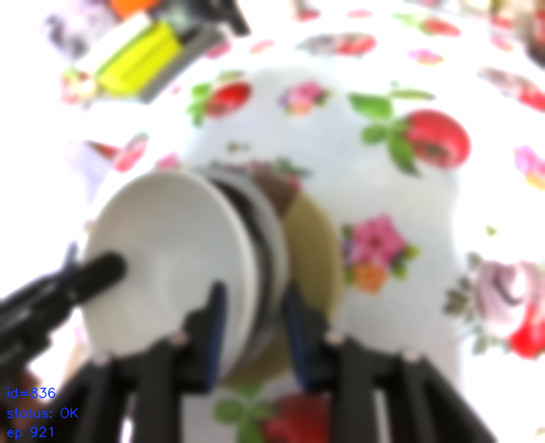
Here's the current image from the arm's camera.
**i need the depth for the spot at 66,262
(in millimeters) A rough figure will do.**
299

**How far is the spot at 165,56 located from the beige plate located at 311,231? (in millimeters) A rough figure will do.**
461

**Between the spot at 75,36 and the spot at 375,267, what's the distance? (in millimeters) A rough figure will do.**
932

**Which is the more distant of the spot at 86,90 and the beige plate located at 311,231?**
spot at 86,90

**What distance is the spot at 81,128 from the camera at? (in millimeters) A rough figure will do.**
537

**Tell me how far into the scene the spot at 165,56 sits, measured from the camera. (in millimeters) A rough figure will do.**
389

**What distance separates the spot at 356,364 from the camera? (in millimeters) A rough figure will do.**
63

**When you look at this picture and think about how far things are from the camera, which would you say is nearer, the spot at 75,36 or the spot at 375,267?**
spot at 375,267

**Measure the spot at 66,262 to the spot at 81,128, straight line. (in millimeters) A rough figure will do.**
458

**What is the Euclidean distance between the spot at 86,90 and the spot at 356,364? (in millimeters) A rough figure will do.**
783

